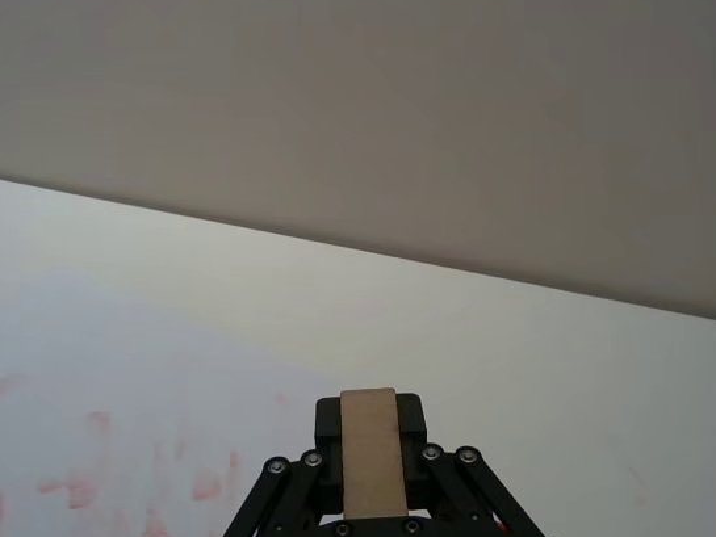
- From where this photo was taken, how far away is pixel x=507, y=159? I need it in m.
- approx. 0.361 m
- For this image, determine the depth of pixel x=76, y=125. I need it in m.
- approx. 0.469 m
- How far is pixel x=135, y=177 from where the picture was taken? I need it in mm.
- approx. 473 mm
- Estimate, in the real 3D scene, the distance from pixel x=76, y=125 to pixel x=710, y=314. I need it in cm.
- approx. 54.5 cm
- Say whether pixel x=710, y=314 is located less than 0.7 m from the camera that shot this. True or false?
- true
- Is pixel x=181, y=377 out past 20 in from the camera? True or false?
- false
